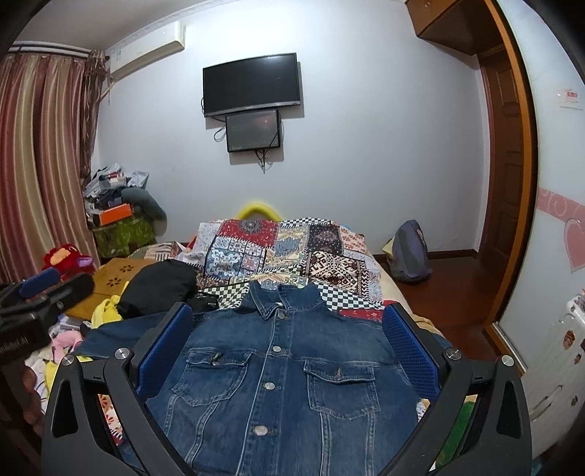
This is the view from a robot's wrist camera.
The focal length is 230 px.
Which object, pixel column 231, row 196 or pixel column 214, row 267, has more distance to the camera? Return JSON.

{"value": "pixel column 231, row 196"}

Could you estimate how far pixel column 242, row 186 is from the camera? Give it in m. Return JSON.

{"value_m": 1.70}

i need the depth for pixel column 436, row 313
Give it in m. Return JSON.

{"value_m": 1.14}

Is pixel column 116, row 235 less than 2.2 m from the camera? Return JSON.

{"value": true}

